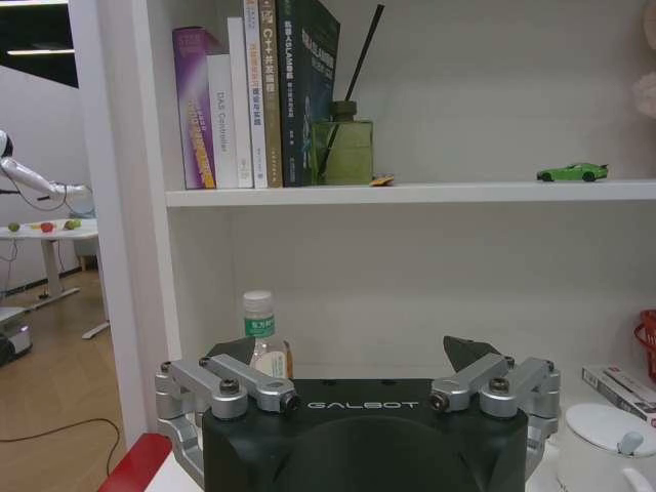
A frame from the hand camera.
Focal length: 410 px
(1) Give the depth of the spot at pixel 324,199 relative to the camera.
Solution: Close to 477mm.
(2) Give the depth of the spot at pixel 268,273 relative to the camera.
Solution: Close to 747mm.
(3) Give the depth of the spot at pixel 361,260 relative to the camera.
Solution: Close to 729mm.
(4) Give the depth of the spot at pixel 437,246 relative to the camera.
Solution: Close to 714mm.
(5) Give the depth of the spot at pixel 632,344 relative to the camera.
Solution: Close to 720mm.
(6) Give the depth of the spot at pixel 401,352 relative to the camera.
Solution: Close to 757mm.
